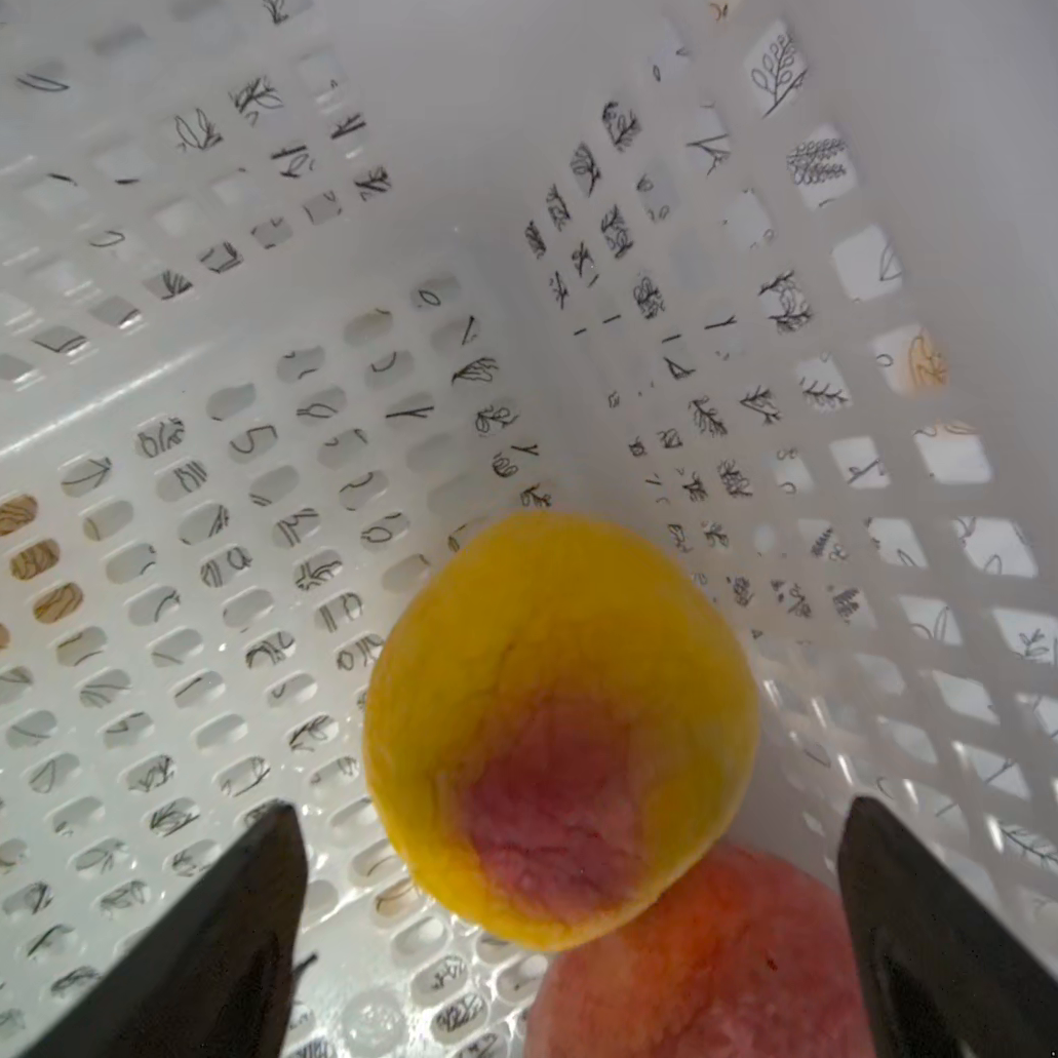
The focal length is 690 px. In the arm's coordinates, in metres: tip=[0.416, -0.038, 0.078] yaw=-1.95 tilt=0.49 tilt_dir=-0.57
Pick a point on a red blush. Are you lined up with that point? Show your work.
Red blush: at (557, 722)
Going straight down, the gripper lands at: (569, 837)
Offset right in the image ≈ -0.002 m
Offset up in the image ≈ 0.014 m
Image right, in the arm's axes = (cos(yaw), sin(yaw)) = (cos(-1.95), sin(-1.95)) = (-0.370, -0.929)
Image up, in the arm's axes = (-sin(yaw), cos(yaw)) = (0.929, -0.370)
Move = offset right × image right + offset up × image up = -0.002 × (-0.370, -0.929) + 0.014 × (0.929, -0.370) = (0.014, -0.003) m
New position = tip + move = (0.416, -0.038) + (0.014, -0.003) = (0.430, -0.041) m
Distance to move = √(0.014² + (-0.003)²) = 0.014 m
Lined up (within 0.02 m)? 0.014 < 0.02, so yes
